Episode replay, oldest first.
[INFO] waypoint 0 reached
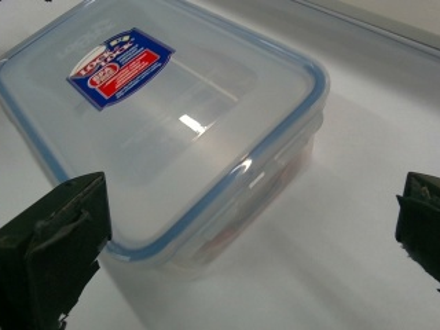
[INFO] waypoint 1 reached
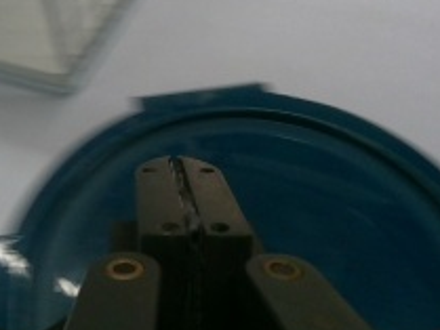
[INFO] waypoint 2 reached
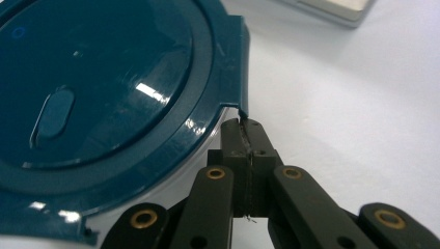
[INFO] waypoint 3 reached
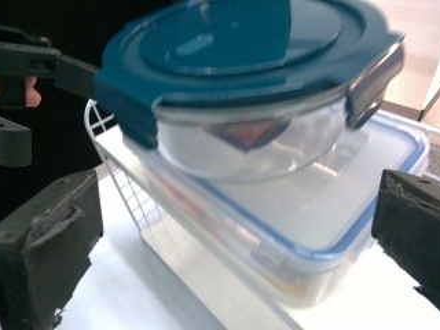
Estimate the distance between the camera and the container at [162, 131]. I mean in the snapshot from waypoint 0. 14.4 cm
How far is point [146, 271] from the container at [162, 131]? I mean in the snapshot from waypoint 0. 8.9 cm
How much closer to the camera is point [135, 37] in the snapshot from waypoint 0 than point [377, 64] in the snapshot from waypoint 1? 11.0 cm
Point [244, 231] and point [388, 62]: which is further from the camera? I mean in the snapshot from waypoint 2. point [388, 62]
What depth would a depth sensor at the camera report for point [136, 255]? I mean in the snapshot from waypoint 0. 12.2 cm
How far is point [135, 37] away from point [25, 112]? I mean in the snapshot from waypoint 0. 7.5 cm
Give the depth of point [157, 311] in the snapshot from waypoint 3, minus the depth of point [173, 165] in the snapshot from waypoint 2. 29.9 cm
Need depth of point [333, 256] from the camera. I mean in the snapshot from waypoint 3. 14.0 cm
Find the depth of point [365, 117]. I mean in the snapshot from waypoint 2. 15.6 cm
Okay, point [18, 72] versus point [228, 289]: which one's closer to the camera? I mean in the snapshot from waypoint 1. point [228, 289]
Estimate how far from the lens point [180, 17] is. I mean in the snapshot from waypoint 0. 18.0 cm
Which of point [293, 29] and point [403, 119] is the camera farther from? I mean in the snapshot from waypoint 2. point [293, 29]
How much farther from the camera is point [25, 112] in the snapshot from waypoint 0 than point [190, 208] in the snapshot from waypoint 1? 7.5 cm
